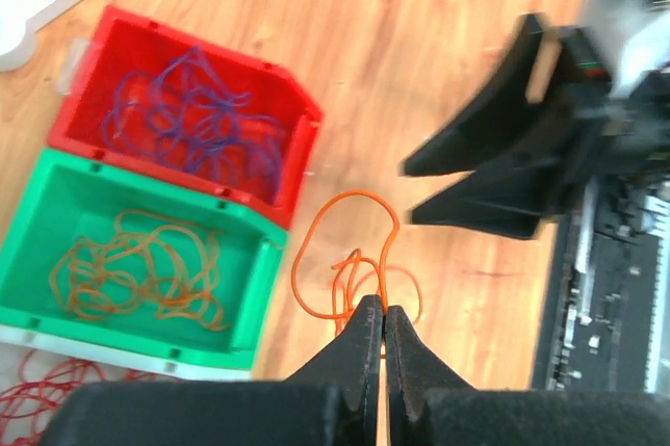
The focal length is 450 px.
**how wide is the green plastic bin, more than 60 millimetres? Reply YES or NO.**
YES

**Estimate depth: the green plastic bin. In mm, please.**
The distance from the camera to the green plastic bin is 352 millimetres.

